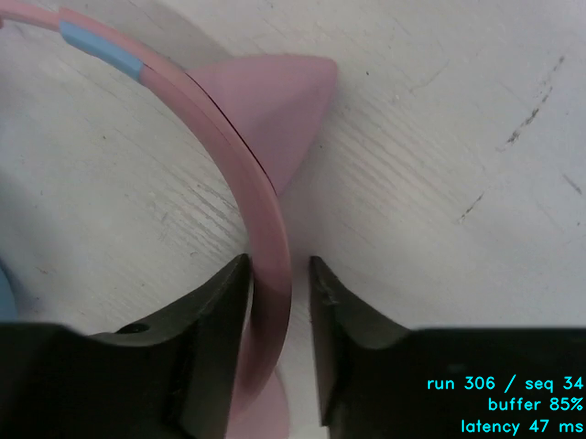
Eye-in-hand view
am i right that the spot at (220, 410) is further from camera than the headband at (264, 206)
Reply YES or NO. NO
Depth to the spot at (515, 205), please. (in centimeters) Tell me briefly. About 14 cm.
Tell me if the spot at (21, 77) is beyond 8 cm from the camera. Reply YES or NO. YES
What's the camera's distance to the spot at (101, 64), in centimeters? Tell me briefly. Approximately 12 cm.
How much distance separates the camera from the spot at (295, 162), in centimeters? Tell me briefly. I'd say 13 cm.
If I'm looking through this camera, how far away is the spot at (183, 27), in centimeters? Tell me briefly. About 12 cm from the camera.
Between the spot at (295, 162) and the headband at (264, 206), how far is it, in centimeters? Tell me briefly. Best guess: 2 cm.
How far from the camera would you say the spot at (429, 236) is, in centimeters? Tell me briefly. 14 cm or so.
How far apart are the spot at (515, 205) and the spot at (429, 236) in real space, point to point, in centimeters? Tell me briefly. Around 3 cm.
